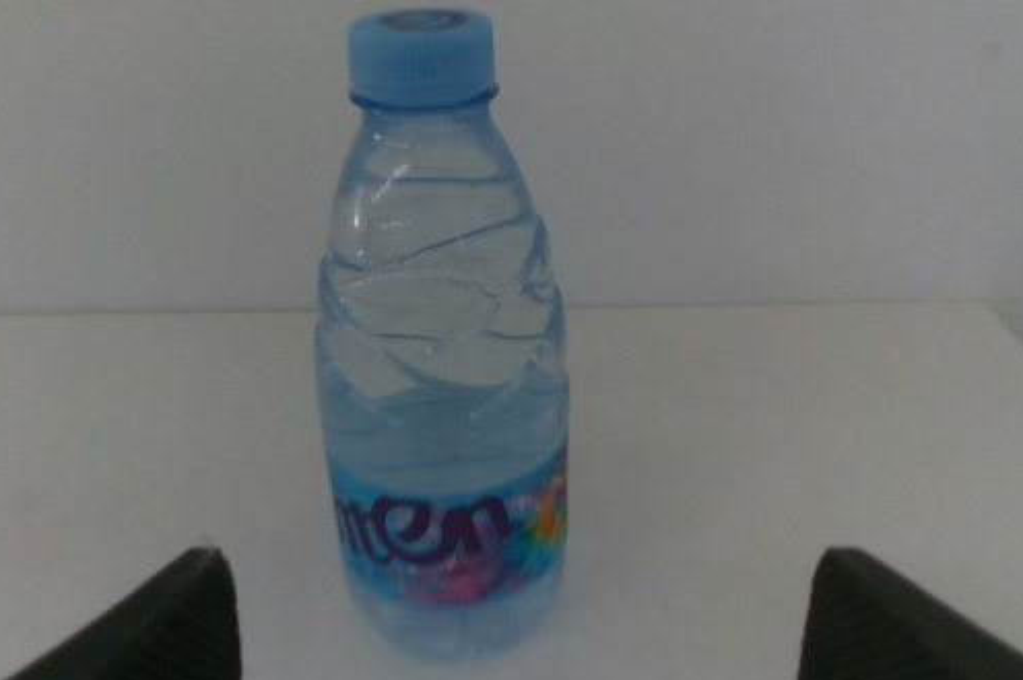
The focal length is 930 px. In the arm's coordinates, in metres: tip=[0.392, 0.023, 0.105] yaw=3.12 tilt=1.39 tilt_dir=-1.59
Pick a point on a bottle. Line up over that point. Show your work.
Bottle: pixel (440, 332)
Spot straight below the gripper: below the image
Offset right in the image ≈ -0.013 m
Offset up in the image ≈ 0.104 m
Image right, in the arm's axes = (cos(yaw), sin(yaw)) = (cos(3.12), sin(3.12)) = (-1.000, 0.022)
Image up, in the arm's axes = (-sin(yaw), cos(yaw)) = (-0.022, -1.000)
Move = offset right × image right + offset up × image up = -0.013 × (-1.000, 0.022) + 0.104 × (-0.022, -1.000) = (0.011, -0.104) m
Target = tip + move = (0.392, 0.023) + (0.011, -0.104) = (0.403, -0.081) m
Length of the move = √(0.011² + (-0.104)²) = 0.105 m
Lined up before moving (within 0.02 m)? 0.105 ≥ 0.02, so no
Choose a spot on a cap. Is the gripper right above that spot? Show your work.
Cap: pixel (417, 50)
Spot straight below the gripper: below the image
Offset right in the image ≈ -0.016 m
Offset up in the image ≈ 0.110 m
Image right, in the arm's axes = (cos(yaw), sin(yaw)) = (cos(3.12), sin(3.12)) = (-1.000, 0.022)
Image up, in the arm's axes = (-sin(yaw), cos(yaw)) = (-0.022, -1.000)
Move = offset right × image right + offset up × image up = -0.016 × (-1.000, 0.022) + 0.110 × (-0.022, -1.000) = (0.014, -0.110) m
Target = tip + move = (0.392, 0.023) + (0.014, -0.110) = (0.406, -0.087) m
Length of the move = √(0.014² + (-0.110)²) = 0.111 m
Lined up (within 0.02 m)? 0.111 ≥ 0.02, so no
